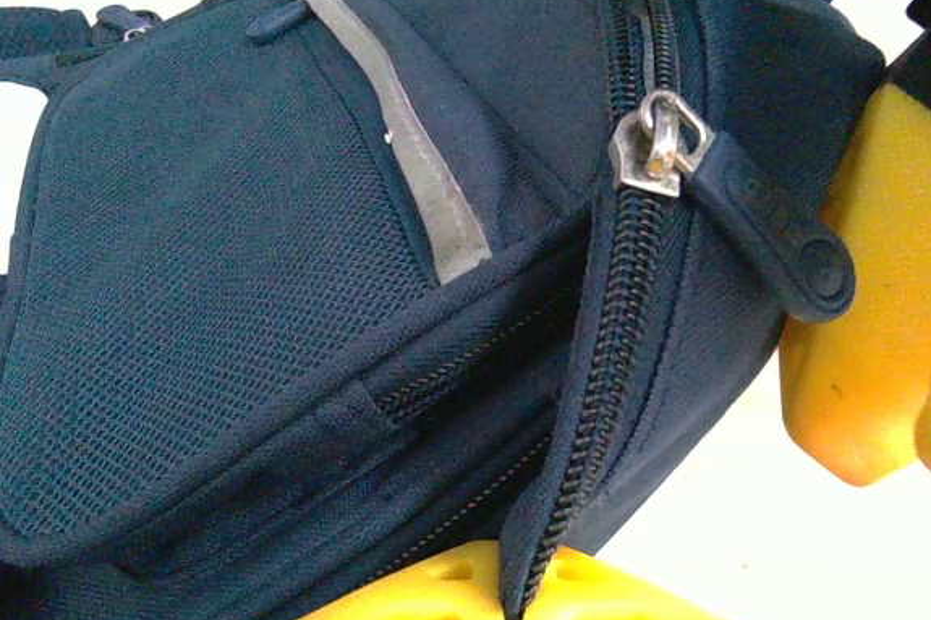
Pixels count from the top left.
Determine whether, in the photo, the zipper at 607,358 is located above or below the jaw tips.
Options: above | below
above
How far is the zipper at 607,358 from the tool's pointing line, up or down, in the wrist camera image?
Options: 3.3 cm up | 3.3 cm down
3.3 cm up
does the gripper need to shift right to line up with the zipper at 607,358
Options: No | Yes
Yes
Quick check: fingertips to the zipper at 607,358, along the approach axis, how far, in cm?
0.7 cm.
